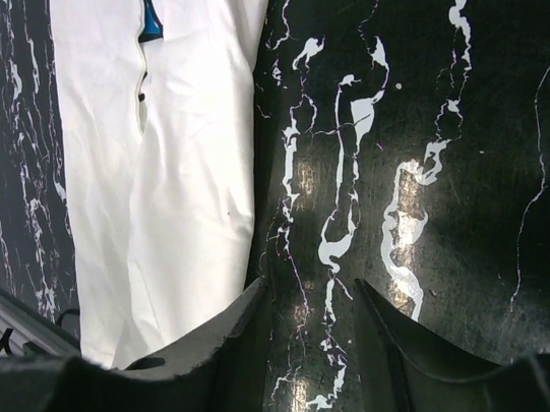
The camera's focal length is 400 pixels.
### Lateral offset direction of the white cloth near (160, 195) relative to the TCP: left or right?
left

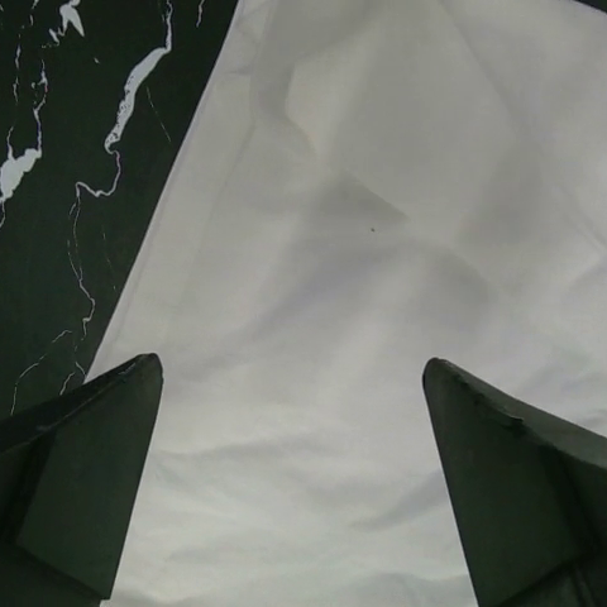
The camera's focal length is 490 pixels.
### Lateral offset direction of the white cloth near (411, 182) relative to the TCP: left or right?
right

